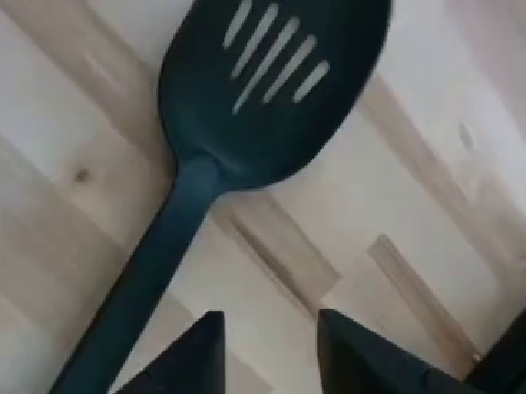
Q: how far are the fingertips from the slotted spatula seen at (x=271, y=59)? Round it.
Approx. 11cm
